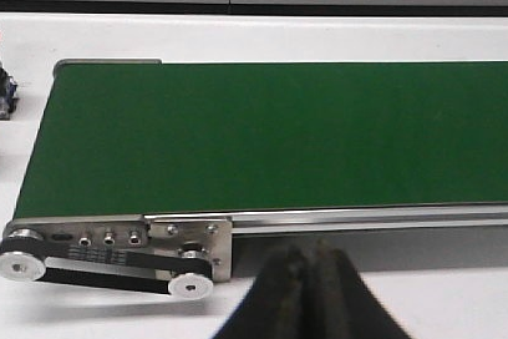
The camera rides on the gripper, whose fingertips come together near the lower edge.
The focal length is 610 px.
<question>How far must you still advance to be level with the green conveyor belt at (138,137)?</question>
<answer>It's 29.9 centimetres.</answer>
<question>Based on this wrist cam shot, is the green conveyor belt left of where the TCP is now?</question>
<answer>Yep.</answer>
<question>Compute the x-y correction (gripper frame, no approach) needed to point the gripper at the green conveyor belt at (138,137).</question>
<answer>It's 10.9 centimetres to the left and 6.5 centimetres down in the gripper's frame.</answer>
